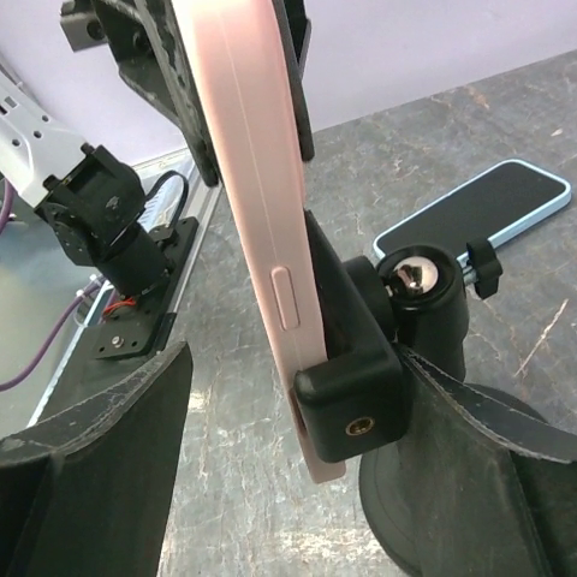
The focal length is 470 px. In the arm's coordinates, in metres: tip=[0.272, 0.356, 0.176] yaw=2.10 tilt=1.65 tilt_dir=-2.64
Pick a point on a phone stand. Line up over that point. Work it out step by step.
Phone stand: at (352, 397)
Where the gripper would land: (390, 519)
Offset right in the picture ~ 0.024 m (as if seen from straight overhead; perspective puts the point's pixel left of the landing spot)
Offset up in the picture ~ -0.035 m (as if seen from straight overhead; perspective puts the point's pixel above the landing spot)
Picture right, in the arm's axes = (cos(yaw), sin(yaw)) = (cos(2.10), sin(2.10)) = (-0.505, 0.863)
Picture up, in the arm's axes = (-sin(yaw), cos(yaw)) = (-0.863, -0.505)
Move = offset right * picture right + offset up * picture up = 0.024 * (-0.505, 0.863) + (-0.035) * (-0.863, -0.505) = (0.018, 0.038) m
Goal = tip + move = (0.272, 0.356) + (0.018, 0.038) = (0.290, 0.394) m
Length of the move = sqrt(0.018**2 + 0.038**2) = 0.042 m
Lined up already (within 0.02 m)? 0.042 >= 0.02, so no
